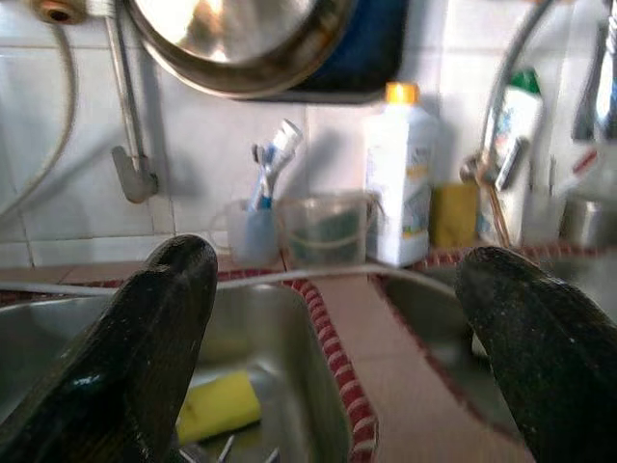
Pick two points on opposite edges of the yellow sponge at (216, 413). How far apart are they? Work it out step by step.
Physical size ≈ 6.6 cm
Endpoints: (205, 383), (224, 432)
Size in the image = sqrt((224 - 205)^2 + (432 - 383)^2) = 53 px
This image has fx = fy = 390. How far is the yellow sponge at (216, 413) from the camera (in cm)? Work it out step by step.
Distance = focal length * physical size / size in the image = 390 * 6.6 / 53 = 48.6 cm
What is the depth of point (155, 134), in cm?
50.2
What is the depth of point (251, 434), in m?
0.446
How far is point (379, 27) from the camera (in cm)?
46.0
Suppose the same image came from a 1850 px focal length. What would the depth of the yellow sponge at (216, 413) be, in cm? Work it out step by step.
Distance = focal length * physical size / size in the image = 1850 * 6.6 / 53 = 230.4 cm
